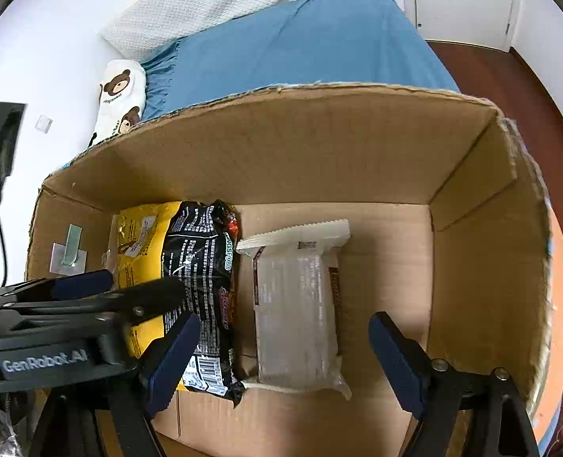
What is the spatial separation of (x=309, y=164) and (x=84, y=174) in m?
0.14

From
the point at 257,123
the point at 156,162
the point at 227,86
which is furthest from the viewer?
the point at 227,86

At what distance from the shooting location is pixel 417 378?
2.21 inches

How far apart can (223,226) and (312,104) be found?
0.11 meters

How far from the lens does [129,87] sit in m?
0.89

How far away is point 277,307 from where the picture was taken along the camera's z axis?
125mm

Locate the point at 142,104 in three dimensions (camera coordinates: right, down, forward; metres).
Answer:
(-0.661, -0.610, 0.925)

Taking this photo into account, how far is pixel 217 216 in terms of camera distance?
6.43 inches

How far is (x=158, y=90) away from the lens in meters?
0.93

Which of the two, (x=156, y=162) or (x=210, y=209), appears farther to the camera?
(x=210, y=209)

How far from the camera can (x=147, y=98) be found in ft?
3.11

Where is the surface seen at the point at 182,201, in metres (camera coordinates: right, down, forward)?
(-0.071, -0.021, 0.167)

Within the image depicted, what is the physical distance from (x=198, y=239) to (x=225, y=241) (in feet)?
0.06

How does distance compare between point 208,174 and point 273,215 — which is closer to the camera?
point 208,174

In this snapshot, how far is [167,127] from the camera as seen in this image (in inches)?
3.21

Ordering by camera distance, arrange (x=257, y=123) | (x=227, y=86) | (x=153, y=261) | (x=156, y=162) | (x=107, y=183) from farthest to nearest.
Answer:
(x=227, y=86) > (x=153, y=261) > (x=107, y=183) > (x=156, y=162) > (x=257, y=123)

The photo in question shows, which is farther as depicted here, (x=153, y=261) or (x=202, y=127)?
(x=153, y=261)

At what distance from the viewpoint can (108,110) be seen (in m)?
0.88

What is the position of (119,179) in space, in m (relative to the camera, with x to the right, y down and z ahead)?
(-0.102, -0.033, 0.128)

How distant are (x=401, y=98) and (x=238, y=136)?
0.06 m

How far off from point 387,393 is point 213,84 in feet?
3.27

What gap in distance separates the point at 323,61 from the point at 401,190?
2.352ft

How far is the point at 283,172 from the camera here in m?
0.12
